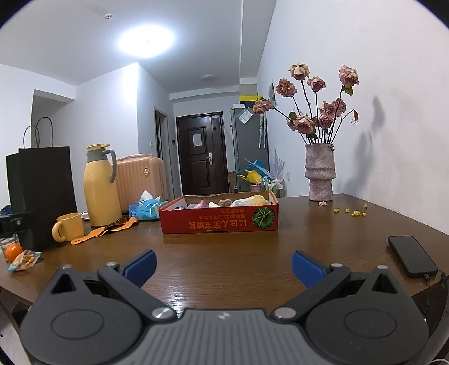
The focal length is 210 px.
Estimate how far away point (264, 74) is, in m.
2.683
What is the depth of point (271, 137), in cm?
291.5
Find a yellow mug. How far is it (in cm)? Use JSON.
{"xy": [69, 227], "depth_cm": 52.9}
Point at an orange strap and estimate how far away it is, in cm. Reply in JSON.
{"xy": [105, 230], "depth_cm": 61.0}
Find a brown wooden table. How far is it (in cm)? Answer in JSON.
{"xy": [224, 253], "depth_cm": 43.0}
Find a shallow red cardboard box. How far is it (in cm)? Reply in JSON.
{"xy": [219, 222], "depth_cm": 54.5}
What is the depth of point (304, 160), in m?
1.574
